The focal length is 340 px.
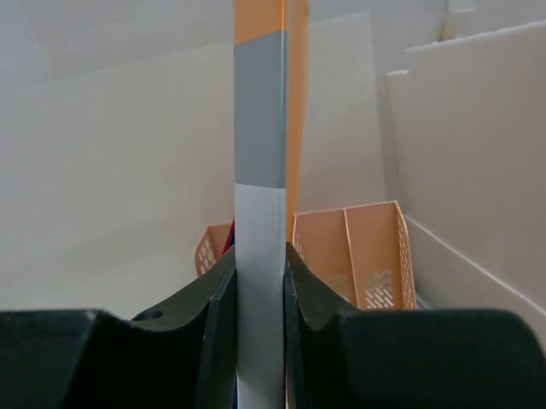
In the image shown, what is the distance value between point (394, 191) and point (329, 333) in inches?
28.46

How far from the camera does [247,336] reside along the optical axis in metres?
0.113

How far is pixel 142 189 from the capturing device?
60.6 cm

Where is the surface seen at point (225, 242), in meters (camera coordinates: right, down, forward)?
(-0.086, 0.062, 0.590)

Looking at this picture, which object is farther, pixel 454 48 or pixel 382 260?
pixel 382 260

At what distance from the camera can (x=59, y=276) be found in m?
0.629

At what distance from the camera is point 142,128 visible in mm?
573

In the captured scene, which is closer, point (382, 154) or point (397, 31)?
point (397, 31)

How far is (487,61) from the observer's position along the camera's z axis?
1.330 ft

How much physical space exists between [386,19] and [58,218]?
68.3 cm

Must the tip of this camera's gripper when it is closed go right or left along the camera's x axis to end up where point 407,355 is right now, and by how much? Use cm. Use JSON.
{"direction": "right", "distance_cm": 1.7}

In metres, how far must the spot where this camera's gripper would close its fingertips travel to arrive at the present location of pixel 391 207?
0.422

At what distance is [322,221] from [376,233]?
0.091 meters

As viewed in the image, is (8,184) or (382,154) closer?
(8,184)

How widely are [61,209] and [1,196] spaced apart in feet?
0.298

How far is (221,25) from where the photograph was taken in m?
0.551

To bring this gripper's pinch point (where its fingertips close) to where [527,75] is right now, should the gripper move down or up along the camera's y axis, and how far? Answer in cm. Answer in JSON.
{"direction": "up", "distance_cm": 16.2}

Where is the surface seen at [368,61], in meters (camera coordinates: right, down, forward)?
(0.174, -0.268, 0.618)

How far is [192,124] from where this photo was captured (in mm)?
588

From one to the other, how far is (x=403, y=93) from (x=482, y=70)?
7.14 inches

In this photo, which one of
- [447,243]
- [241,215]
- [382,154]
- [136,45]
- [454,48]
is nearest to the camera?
[241,215]

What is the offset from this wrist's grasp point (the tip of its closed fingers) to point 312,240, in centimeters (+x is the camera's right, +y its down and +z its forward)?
(6.9, 3.8, 42.0)

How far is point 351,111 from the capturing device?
0.642 metres

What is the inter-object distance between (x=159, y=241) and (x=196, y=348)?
0.617 metres

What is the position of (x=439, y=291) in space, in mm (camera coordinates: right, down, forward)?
(330, 170, 669)

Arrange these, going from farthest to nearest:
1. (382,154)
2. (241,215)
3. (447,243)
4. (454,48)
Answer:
(382,154) > (447,243) > (454,48) > (241,215)

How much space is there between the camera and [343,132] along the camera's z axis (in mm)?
653
